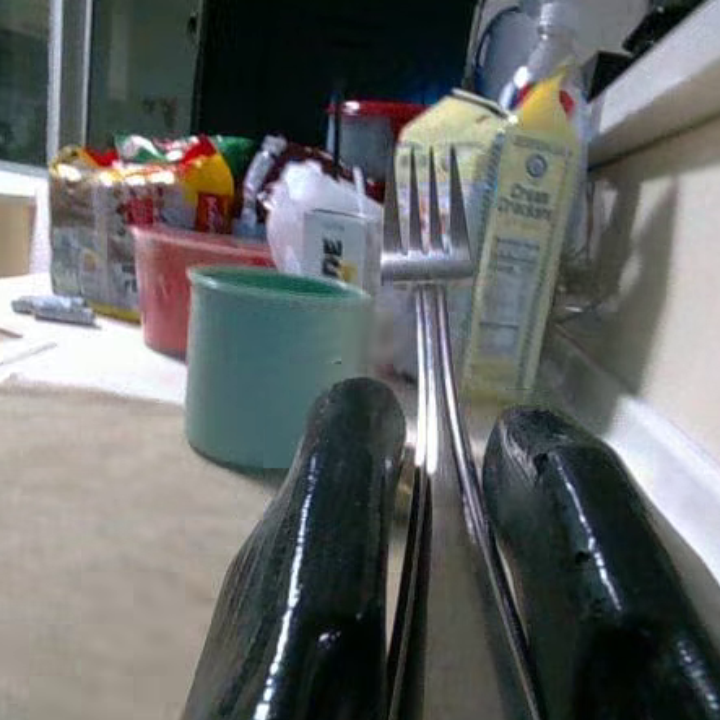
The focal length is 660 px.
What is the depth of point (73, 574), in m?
0.18
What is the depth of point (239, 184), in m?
0.54
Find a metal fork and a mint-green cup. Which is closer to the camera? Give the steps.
Metal fork: pixel (464, 702), depth: about 6.6 cm
Mint-green cup: pixel (275, 337), depth: about 25.7 cm
Comparison: 6.6 < 25.7
Closer: metal fork
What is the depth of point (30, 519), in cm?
20.0
